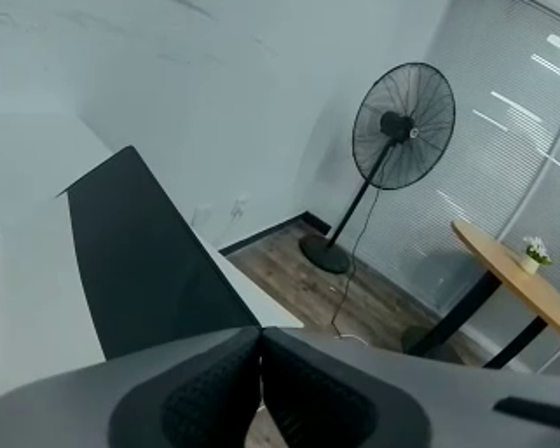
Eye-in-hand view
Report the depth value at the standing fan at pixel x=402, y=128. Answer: 1.50 m.
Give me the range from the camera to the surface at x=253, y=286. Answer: 0.28 m.
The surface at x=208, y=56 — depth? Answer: 0.63 m.
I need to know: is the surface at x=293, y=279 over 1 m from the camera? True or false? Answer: True.
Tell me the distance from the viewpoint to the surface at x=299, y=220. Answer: 2.30 m.
